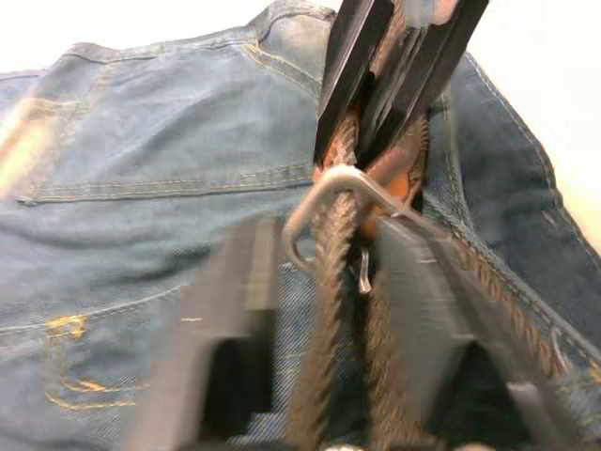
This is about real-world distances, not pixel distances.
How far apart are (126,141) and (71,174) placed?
0.039 meters

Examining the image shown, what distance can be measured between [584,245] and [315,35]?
0.198m

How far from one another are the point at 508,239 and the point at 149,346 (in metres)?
0.154

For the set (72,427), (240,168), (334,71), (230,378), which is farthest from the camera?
(240,168)

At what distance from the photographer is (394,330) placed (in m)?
0.082

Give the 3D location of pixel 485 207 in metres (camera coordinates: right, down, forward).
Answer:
(0.082, -0.007, 0.159)

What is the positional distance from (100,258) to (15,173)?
0.393 feet

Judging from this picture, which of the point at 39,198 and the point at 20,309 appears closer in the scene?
the point at 20,309

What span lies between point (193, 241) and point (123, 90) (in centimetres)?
17.3

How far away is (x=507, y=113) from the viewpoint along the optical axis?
0.609 ft

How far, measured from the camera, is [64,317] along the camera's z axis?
0.547 feet

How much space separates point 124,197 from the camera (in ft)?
0.687

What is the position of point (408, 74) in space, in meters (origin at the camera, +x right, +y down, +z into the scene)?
(0.032, -0.043, 0.107)

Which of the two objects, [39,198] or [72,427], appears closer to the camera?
[72,427]

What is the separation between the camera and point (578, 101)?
0.626 feet

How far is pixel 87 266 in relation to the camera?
0.183 meters

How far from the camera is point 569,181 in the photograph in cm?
16.4

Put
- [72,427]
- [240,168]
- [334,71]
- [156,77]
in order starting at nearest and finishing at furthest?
1. [334,71]
2. [72,427]
3. [240,168]
4. [156,77]

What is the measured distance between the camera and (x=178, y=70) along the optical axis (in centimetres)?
28.3

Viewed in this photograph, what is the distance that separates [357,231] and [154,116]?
0.674 feet

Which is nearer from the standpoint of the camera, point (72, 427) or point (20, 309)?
point (72, 427)

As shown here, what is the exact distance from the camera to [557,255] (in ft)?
0.468

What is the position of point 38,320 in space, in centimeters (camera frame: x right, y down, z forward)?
(-11.9, 4.5, 16.8)
